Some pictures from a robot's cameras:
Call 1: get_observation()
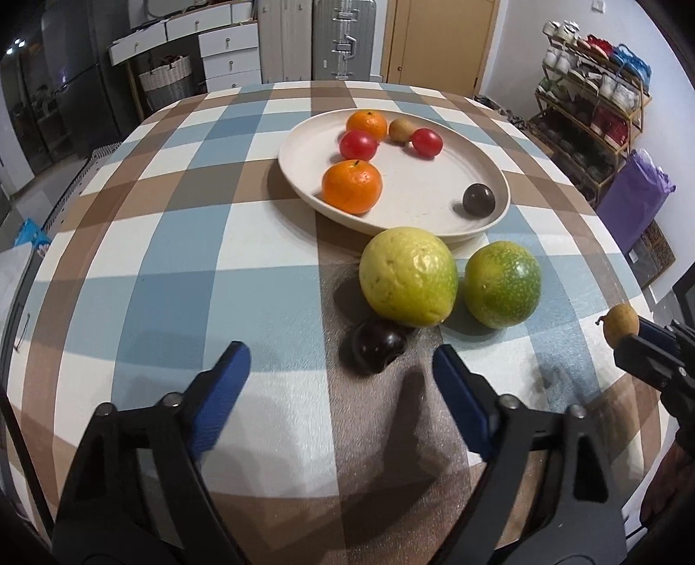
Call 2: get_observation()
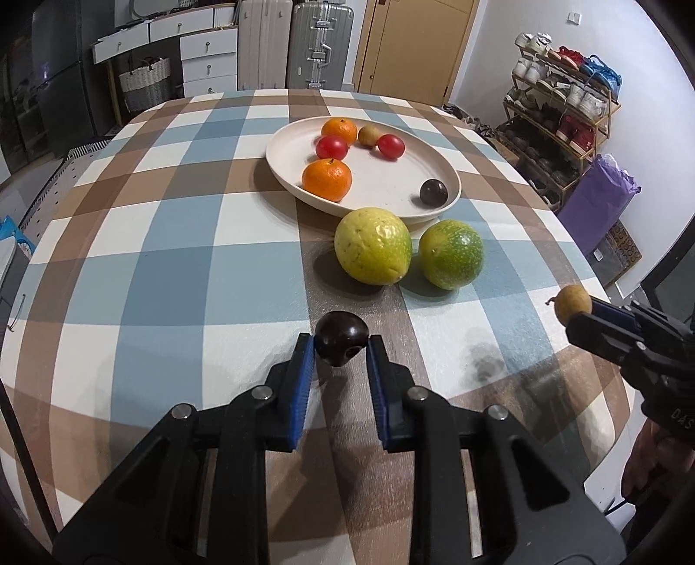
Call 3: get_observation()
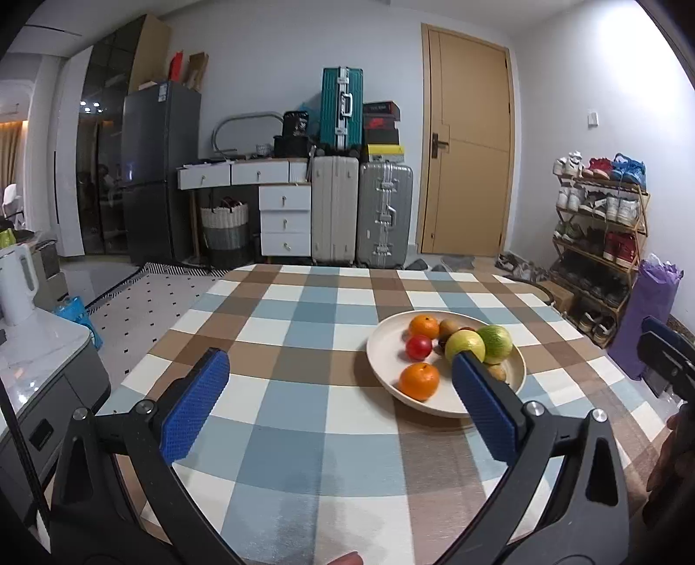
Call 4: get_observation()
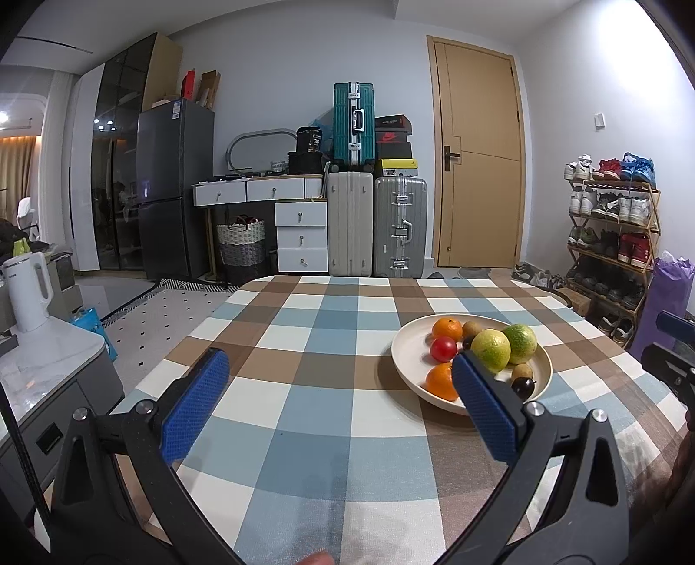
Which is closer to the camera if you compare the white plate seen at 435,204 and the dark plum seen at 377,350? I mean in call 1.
the dark plum
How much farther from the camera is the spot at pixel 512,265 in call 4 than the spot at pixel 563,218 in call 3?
94 cm
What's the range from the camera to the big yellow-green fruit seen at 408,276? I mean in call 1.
roughly 11 cm
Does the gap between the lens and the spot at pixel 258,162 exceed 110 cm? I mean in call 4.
yes
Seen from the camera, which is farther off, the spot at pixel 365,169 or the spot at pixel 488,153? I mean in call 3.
the spot at pixel 488,153
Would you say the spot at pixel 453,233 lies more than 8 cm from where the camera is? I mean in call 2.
yes
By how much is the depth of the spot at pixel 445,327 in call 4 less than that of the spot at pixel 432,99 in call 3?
155 cm
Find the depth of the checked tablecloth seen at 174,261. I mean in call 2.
roughly 17 cm
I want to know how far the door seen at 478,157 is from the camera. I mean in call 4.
roughly 201 cm
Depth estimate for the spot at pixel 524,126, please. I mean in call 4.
roughly 186 cm
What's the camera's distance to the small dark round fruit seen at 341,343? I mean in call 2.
roughly 12 cm
